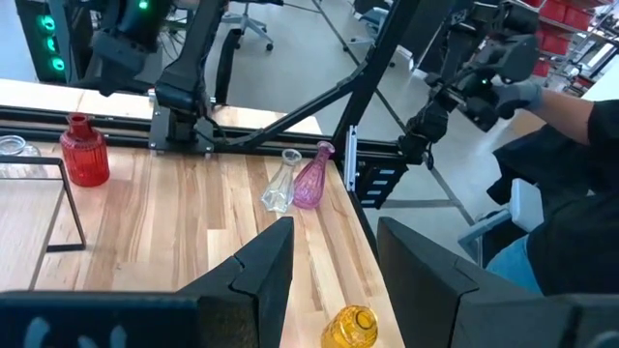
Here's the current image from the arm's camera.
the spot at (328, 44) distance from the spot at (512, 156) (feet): 10.4
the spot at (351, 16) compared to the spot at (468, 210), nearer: spot at (468, 210)
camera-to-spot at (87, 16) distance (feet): 5.7
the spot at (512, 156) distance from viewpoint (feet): 4.0
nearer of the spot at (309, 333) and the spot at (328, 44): spot at (309, 333)
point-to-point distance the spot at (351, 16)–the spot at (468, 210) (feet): 12.7
